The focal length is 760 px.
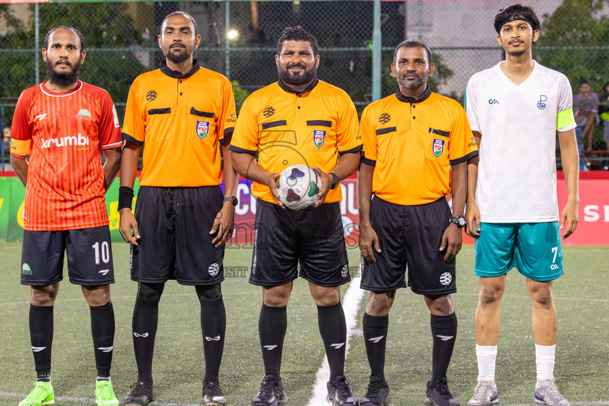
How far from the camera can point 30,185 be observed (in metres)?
4.32

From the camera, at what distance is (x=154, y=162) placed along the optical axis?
4372 mm

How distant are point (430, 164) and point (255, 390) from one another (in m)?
1.71

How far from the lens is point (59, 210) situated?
13.9 ft

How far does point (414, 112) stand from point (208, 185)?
1.26m

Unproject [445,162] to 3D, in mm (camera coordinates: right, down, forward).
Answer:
(802, -231, 4364)

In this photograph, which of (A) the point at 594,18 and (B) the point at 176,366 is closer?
(B) the point at 176,366

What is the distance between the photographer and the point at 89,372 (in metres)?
5.00

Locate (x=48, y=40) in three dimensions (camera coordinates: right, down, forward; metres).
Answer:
(-1.46, -0.92, 4.30)

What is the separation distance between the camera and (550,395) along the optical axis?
4302mm

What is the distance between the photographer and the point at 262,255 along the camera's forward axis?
432 cm

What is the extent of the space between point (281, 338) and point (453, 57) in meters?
12.3

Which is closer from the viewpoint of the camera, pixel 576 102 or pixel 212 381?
pixel 212 381

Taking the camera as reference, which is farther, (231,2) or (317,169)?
(231,2)

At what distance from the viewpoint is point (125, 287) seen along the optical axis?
822 cm

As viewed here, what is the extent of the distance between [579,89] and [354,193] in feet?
22.4

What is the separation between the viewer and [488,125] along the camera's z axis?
14.6ft

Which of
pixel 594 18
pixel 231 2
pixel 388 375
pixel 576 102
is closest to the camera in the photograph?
pixel 388 375

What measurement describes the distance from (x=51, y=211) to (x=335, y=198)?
5.24 ft

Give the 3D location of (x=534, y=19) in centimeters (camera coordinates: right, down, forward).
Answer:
(131, -104, 437)

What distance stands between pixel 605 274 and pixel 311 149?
19.7 feet

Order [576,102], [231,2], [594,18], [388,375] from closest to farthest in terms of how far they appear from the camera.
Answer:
1. [388,375]
2. [576,102]
3. [594,18]
4. [231,2]

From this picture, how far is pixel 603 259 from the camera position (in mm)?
10118
